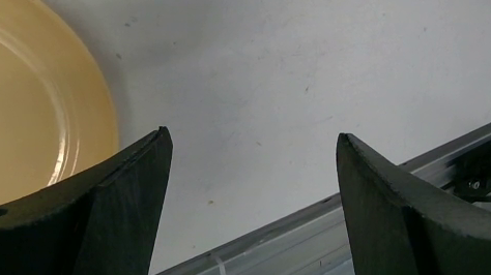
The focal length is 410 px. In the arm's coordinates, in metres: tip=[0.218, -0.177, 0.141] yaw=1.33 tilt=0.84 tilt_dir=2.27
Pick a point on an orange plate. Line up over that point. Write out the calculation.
Orange plate: at (2, 110)
Going straight down, the gripper lands at: (145, 77)
Offset right in the image ≈ -0.080 m
Offset up in the image ≈ -0.009 m
Image right, in the arm's axes = (cos(yaw), sin(yaw)) = (cos(1.33), sin(1.33)) = (0.238, 0.971)
Image up, in the arm's axes = (-sin(yaw), cos(yaw)) = (-0.971, 0.238)
Move = offset right * image right + offset up * image up = -0.080 * (0.238, 0.971) + (-0.009) * (-0.971, 0.238) = (-0.010, -0.080) m
New position = tip + move = (0.218, -0.177) + (-0.010, -0.080) = (0.208, -0.257) m
Length of the move = sqrt((-0.010)^2 + (-0.080)^2) = 0.081 m
Lined up already (within 0.02 m)? 0.081 >= 0.02, so no
